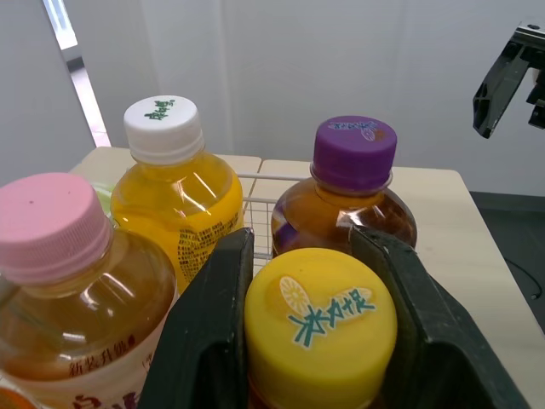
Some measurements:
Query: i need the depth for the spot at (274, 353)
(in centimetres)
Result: Somewhere near 6.0 cm.
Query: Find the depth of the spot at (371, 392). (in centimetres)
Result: Its depth is about 6.3 cm.
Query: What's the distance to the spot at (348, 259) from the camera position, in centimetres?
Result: About 7.7 cm from the camera.
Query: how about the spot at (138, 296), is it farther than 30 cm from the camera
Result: Nope.
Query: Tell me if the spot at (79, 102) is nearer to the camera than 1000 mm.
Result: Yep.
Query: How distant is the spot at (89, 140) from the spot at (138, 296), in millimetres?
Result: Around 832 mm.
